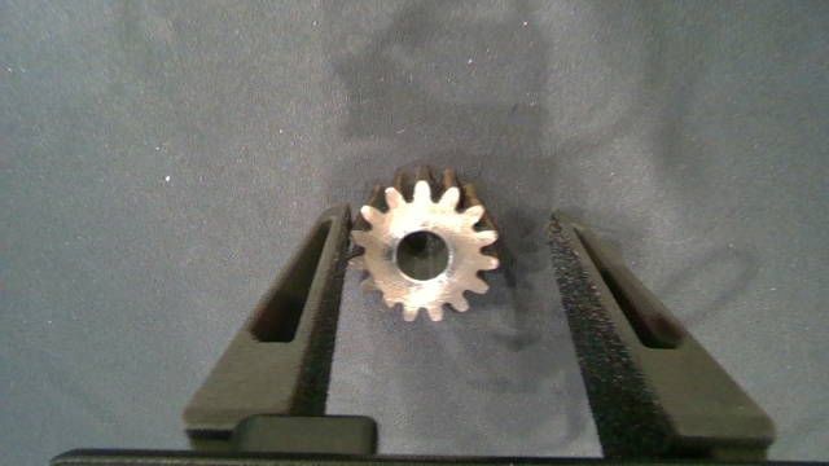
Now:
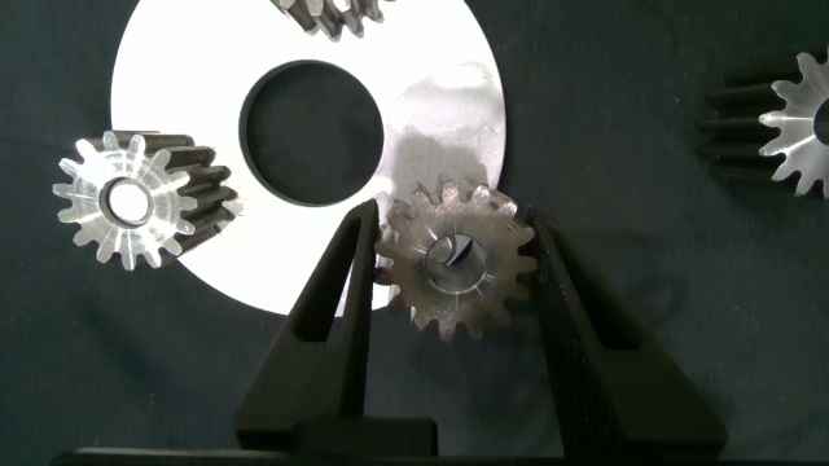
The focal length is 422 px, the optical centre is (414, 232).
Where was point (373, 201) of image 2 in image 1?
moved
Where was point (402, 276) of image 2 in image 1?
moved
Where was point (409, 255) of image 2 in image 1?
moved
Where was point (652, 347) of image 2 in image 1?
on the gripper
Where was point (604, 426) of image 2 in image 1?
on the gripper
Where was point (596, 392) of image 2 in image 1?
on the gripper
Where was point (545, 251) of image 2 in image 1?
on the gripper
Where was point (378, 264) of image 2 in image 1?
on the gripper
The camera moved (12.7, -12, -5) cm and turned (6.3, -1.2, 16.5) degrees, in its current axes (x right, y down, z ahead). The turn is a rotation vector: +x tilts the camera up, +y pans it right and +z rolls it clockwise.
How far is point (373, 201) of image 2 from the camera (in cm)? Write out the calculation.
Same point in image 1: it moved, so can't triangulate
Depth by eye ≈ 12.9 cm
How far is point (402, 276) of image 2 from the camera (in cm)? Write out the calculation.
Same point in image 1: it moved, so can't triangulate
Depth by eye ≈ 10.9 cm
